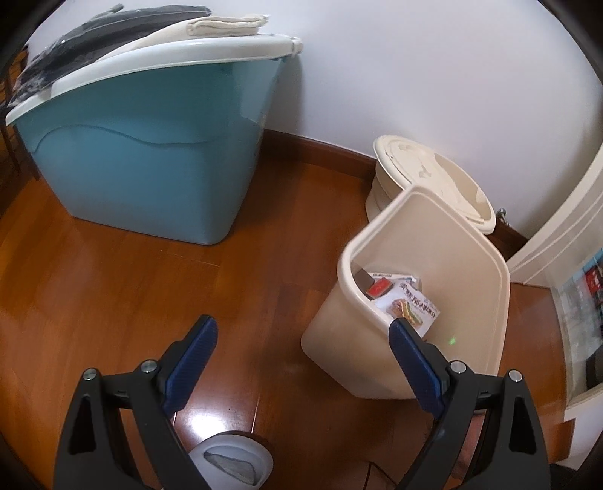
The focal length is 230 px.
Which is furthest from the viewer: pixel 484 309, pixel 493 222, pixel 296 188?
pixel 296 188

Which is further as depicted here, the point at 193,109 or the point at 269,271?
the point at 269,271

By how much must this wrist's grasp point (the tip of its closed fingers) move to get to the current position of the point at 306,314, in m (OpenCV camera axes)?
(0.011, 0.081, 0.295)

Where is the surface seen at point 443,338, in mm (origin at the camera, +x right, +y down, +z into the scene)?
(236, 141, 308)

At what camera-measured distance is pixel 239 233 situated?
49.8 centimetres

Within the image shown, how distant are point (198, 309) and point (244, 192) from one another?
308mm

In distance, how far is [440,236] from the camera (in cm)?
30.7

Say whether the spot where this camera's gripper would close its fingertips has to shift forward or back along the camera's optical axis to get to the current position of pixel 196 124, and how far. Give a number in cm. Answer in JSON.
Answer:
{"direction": "forward", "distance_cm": 7.6}

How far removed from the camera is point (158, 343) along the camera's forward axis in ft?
1.07

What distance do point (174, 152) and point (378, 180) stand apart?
0.42 metres

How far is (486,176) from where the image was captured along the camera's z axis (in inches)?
22.78

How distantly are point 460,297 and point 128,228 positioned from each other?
671 millimetres

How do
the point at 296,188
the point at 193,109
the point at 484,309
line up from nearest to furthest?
the point at 193,109
the point at 484,309
the point at 296,188

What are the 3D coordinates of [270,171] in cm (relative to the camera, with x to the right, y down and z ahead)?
(-9.3, -24.7, 64.6)

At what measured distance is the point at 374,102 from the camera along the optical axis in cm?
50.5

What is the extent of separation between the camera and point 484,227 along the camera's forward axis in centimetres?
39.8

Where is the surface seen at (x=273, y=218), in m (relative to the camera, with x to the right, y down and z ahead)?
(-0.067, -0.087, 0.544)

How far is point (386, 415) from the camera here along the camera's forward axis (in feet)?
1.09

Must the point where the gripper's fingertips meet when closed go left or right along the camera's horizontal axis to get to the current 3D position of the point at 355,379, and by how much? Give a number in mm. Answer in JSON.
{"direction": "right", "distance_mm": 80}

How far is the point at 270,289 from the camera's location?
1.438ft

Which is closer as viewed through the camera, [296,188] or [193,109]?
[193,109]

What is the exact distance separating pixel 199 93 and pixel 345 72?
0.47m

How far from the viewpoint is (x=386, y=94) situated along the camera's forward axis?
0.48 meters

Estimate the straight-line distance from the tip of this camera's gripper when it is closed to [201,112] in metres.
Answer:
0.23

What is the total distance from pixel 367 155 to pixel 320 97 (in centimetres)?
23.8

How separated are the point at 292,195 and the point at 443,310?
1.513ft
